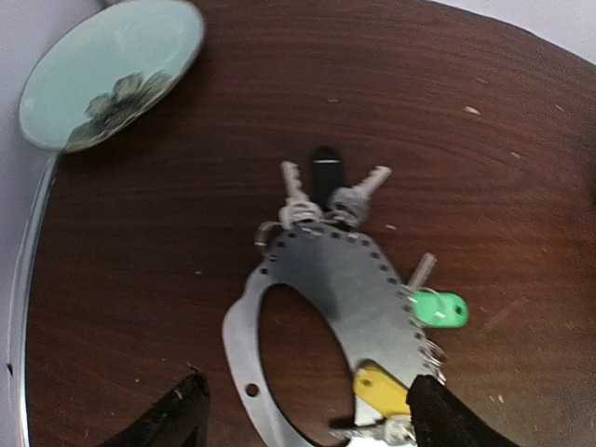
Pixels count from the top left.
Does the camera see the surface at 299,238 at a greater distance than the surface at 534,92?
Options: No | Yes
No
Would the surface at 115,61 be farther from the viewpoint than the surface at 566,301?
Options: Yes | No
Yes
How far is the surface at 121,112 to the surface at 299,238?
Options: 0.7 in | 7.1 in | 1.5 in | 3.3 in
7.1 in
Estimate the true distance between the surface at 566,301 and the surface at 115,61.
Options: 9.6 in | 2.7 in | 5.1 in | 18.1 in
18.1 in
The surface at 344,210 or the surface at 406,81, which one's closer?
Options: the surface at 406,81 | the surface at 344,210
the surface at 344,210
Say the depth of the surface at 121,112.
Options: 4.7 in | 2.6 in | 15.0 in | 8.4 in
8.4 in
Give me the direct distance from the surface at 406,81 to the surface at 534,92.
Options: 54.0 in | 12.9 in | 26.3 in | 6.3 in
6.3 in
